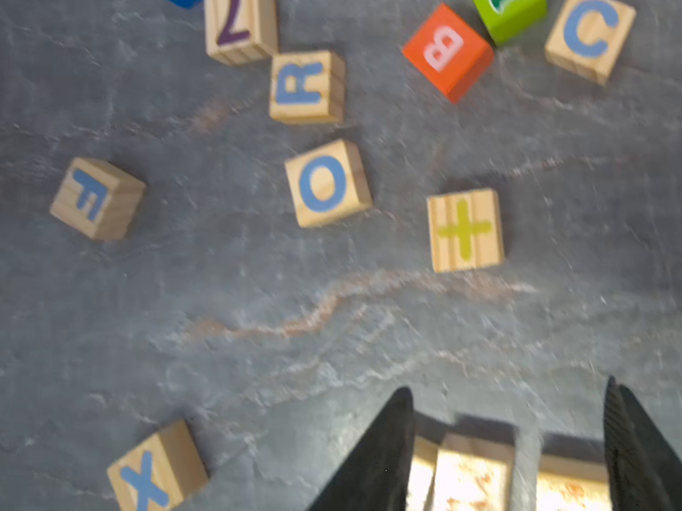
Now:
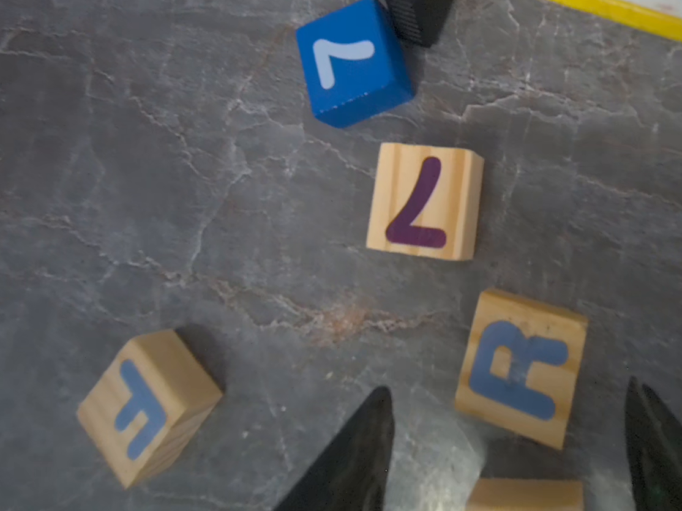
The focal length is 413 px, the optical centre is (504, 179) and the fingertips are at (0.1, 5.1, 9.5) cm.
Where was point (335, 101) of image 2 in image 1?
out of view
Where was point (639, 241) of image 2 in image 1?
[366, 13]
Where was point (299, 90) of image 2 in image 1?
out of view
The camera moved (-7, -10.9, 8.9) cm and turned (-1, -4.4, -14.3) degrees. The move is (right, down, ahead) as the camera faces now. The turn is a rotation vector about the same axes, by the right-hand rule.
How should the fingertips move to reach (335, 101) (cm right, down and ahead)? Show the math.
Same point in image 1: out of view, so can't triangulate
Estimated depth ≈ 12.7 cm
Right of the camera = (x - centre x) × depth / focal length = (335 - 504) × 12.7 / 413 = -5.2 cm
Down from the camera = (y - centre y) × depth / focal length = (101 - 179) × 12.7 / 413 = -2.4 cm
From the fingertips = (right, down, depth) - fingertips = (-5.2, -2.4, 12.7) - (0.1, 5.1, 9.5) = (-5.3, -7.5, 3.2) cm
If I closed now, would that point be between the fingertips? no
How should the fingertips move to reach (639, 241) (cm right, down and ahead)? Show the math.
Same point in image 1: (366, 13)
Lens distortion: small, but non-square pixels can throw off triangulation
Estimated depth ≈ 11.7 cm
Right of the camera ≈ 3.8 cm
Down from the camera ≈ 1.6 cm
From the fingertips = (right, down, depth) - fingertips = (3.8, 1.6, 11.7) - (0.1, 5.1, 9.5) = (3.7, -3.5, 2.2) cm
If I closed now, would that point be between the fingertips? no
